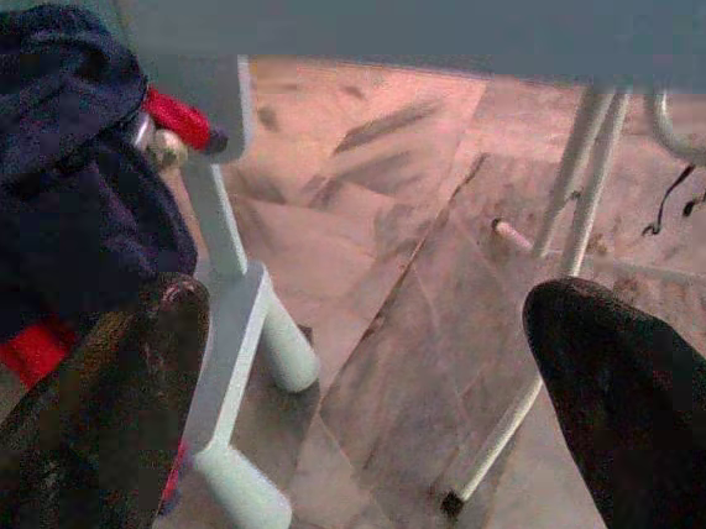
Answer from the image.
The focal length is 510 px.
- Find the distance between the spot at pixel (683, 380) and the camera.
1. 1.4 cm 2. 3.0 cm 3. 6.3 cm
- 3.
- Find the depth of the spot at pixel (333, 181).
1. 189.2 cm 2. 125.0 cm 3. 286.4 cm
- 2.
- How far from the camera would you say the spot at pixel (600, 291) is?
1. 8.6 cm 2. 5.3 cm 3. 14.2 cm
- 1.
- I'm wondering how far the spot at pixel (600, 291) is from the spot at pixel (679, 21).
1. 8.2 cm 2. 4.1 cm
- 1.
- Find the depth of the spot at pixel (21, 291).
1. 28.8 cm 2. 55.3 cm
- 1.
